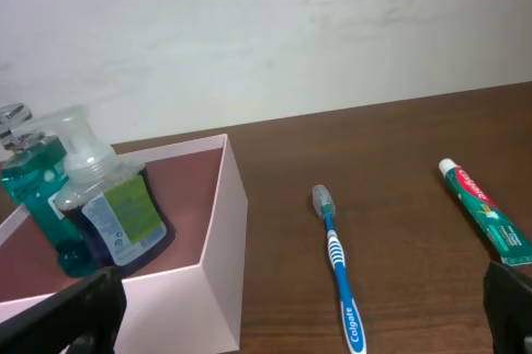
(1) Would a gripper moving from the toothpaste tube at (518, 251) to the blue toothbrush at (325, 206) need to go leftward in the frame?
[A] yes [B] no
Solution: [A]
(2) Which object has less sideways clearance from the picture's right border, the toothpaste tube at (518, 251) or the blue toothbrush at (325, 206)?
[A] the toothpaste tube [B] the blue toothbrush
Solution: [A]
